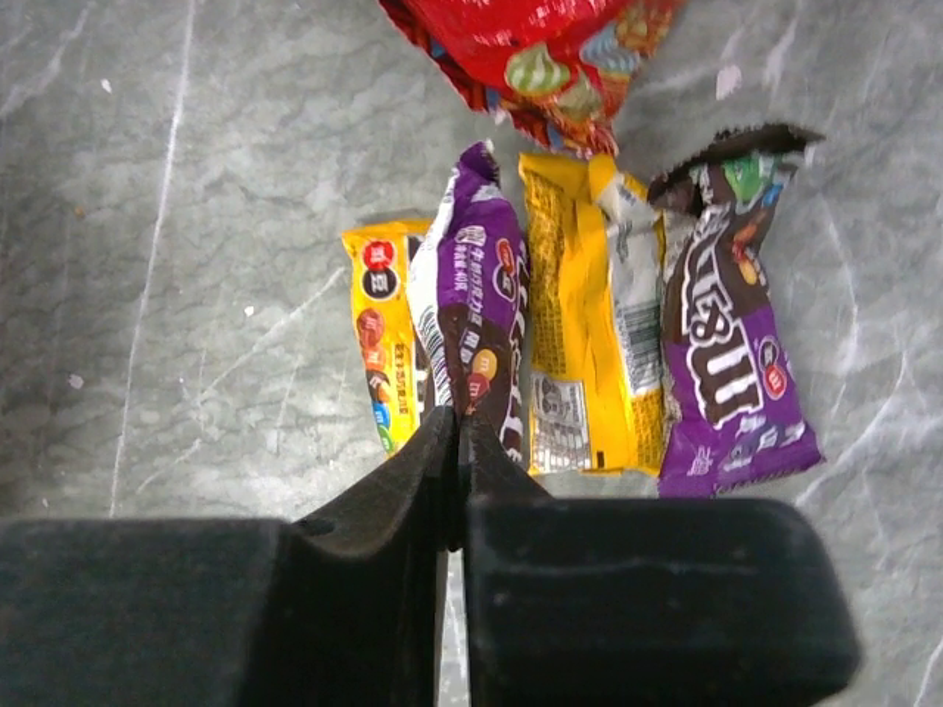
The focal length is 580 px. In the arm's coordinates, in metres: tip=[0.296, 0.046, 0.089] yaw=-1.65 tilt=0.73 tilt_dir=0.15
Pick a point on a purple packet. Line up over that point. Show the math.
Purple packet: pixel (741, 430)
Spot straight below the gripper: (515, 356)
Error right in the image ≈ 0.077 m
Error up in the image ≈ -0.015 m
Image right, in the arm's axes = (cos(yaw), sin(yaw)) = (cos(-1.65), sin(-1.65)) = (-0.079, -0.997)
Image up, in the arm's axes = (-sin(yaw), cos(yaw)) = (0.997, -0.079)
Move = error right × image right + error up × image up = 0.077 × (-0.079, -0.997) + (-0.015) × (0.997, -0.079) = (-0.021, -0.076) m
New position = tip + move = (0.296, 0.046) + (-0.021, -0.076) = (0.275, -0.030) m
Length of the move = √((-0.021)² + (-0.076)²) = 0.079 m
Already lined up (within 0.02 m)? 0.079 ≥ 0.02, so no
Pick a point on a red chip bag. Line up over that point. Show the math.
Red chip bag: pixel (551, 65)
Spot straight below the gripper: (515, 356)
Error right in the image ≈ 0.016 m
Error up in the image ≈ 0.095 m
Image right, in the arm's axes = (cos(yaw), sin(yaw)) = (cos(-1.65), sin(-1.65)) = (-0.079, -0.997)
Image up, in the arm's axes = (-sin(yaw), cos(yaw)) = (0.997, -0.079)
Move = error right × image right + error up × image up = 0.016 × (-0.079, -0.997) + 0.095 × (0.997, -0.079) = (0.093, -0.023) m
New position = tip + move = (0.296, 0.046) + (0.093, -0.023) = (0.389, 0.023) m
Length of the move = √(0.093² + (-0.023)²) = 0.096 m
Already lined up (within 0.02 m)? 0.096 ≥ 0.02, so no
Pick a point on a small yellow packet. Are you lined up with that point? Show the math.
Small yellow packet: pixel (380, 249)
Spot straight below the gripper: (515, 356)
Error right in the image ≈ -0.046 m
Error up in the image ≈ 0.041 m
Image right, in the arm's axes = (cos(yaw), sin(yaw)) = (cos(-1.65), sin(-1.65)) = (-0.079, -0.997)
Image up, in the arm's axes = (-sin(yaw), cos(yaw)) = (0.997, -0.079)
Move = error right × image right + error up × image up = -0.046 × (-0.079, -0.997) + 0.041 × (0.997, -0.079) = (0.045, 0.043) m
New position = tip + move = (0.296, 0.046) + (0.045, 0.043) = (0.341, 0.089) m
Length of the move = √(0.045² + 0.043²) = 0.062 m
Lined up (within 0.02 m)? 0.062 ≥ 0.02, so no
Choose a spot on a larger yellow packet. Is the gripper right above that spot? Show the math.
Larger yellow packet: pixel (594, 231)
Spot straight below the gripper: (515, 356)
Error right in the image ≈ 0.029 m
Error up in the image ≈ 0.047 m
Image right, in the arm's axes = (cos(yaw), sin(yaw)) = (cos(-1.65), sin(-1.65)) = (-0.079, -0.997)
Image up, in the arm's axes = (-sin(yaw), cos(yaw)) = (0.997, -0.079)
Move = error right × image right + error up × image up = 0.029 × (-0.079, -0.997) + 0.047 × (0.997, -0.079) = (0.045, -0.033) m
New position = tip + move = (0.296, 0.046) + (0.045, -0.033) = (0.341, 0.013) m
Length of the move = √(0.045² + (-0.033)²) = 0.056 m
Lined up (within 0.02 m)? 0.056 ≥ 0.02, so no
